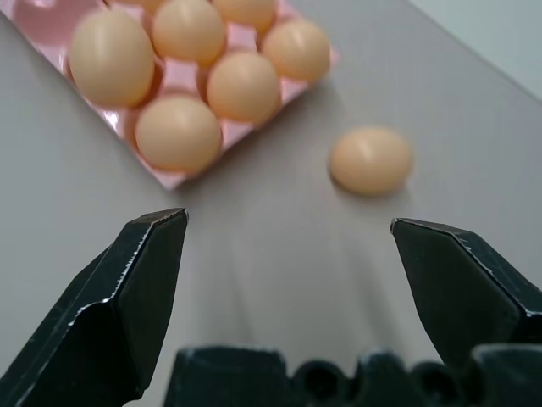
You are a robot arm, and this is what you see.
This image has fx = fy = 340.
[request] What's the depth to the egg at (372, 160)? Roughly is fine.
[reply] roughly 18 cm
[request] is pixel (419, 263) more distant from the lens than pixel (154, 190)
[reply] no
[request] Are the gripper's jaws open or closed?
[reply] open
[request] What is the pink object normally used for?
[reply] holding and protecting eggs
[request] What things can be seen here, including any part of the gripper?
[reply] eggs, a pink egg tray, black gripper jaws, a grey surface
